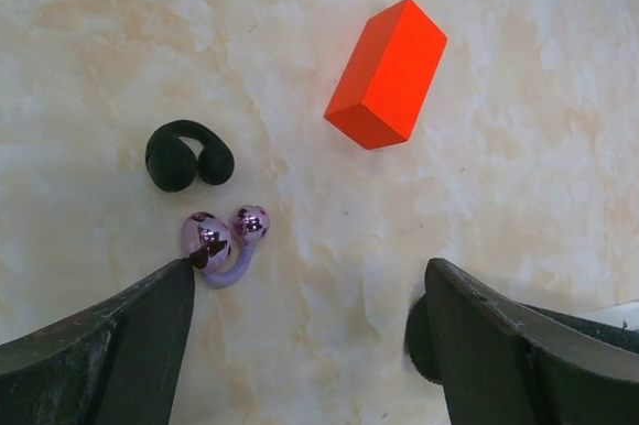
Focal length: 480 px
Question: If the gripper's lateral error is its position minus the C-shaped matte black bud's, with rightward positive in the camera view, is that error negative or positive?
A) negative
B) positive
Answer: B) positive

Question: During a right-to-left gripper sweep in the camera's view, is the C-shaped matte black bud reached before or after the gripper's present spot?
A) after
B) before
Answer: A) after

